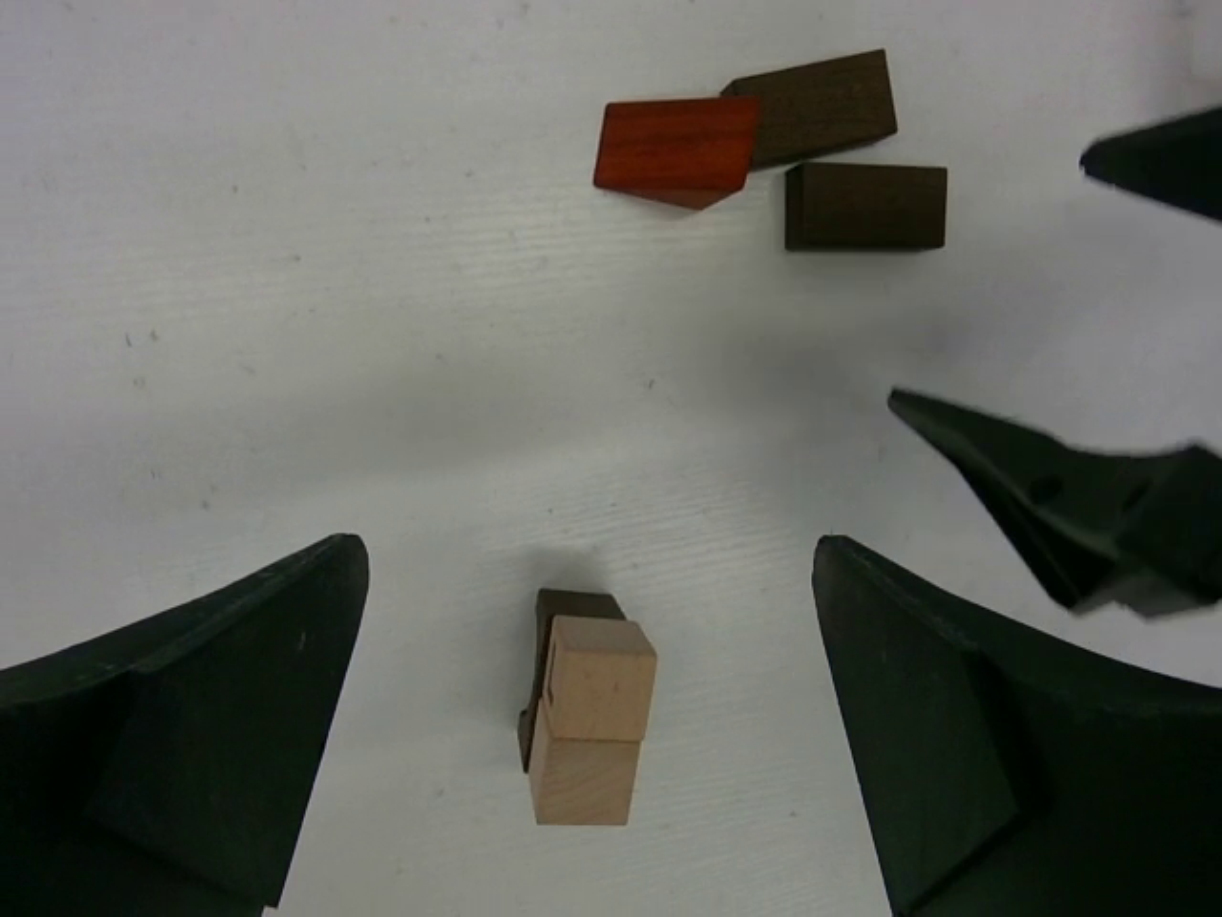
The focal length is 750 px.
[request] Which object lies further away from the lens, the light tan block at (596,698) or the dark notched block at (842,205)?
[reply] the dark notched block
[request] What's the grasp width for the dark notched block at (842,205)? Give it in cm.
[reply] approx. 2.9 centimetres
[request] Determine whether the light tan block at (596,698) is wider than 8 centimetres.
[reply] no
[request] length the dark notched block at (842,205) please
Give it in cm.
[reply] approx. 6.2 centimetres
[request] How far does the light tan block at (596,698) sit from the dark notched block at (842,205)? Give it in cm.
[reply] approx. 19.4 centimetres
